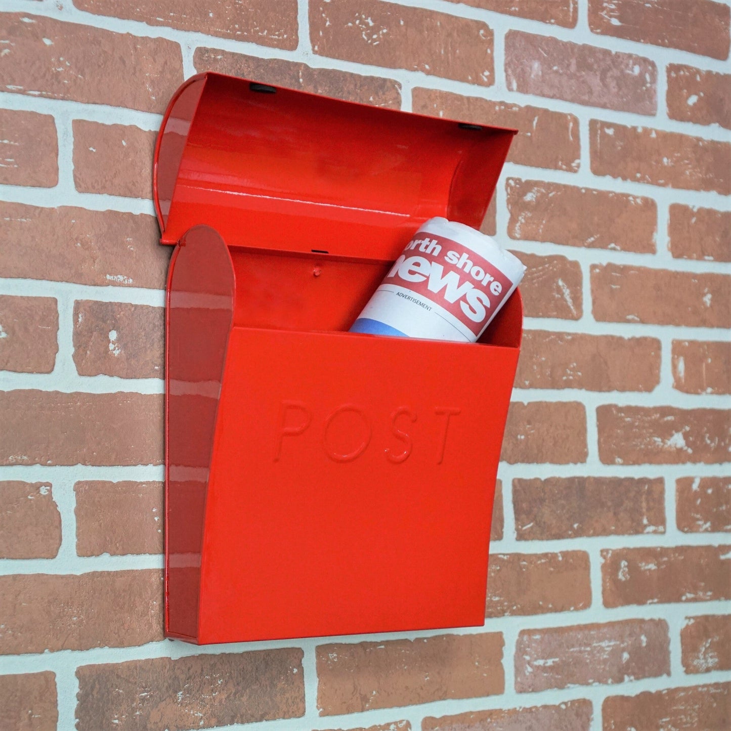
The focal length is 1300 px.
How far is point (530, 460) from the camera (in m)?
1.146
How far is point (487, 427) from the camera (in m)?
1.016
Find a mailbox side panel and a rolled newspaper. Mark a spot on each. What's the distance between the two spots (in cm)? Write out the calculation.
Mailbox side panel: pixel (191, 411), depth ≈ 97.1 cm
Rolled newspaper: pixel (442, 286), depth ≈ 98.8 cm
Difference in the image plane ≈ 21.0 cm
Depth difference = 98.8 - 97.1 = 1.7 cm
Distance = √(difference in the image plane² + depth difference²) = √(21.0² + 1.7²) = 21.1 cm
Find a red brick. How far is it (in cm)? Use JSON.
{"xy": [302, 77], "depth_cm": 107.3}
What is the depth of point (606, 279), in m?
1.189
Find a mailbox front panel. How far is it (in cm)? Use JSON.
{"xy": [351, 485], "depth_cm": 97.5}
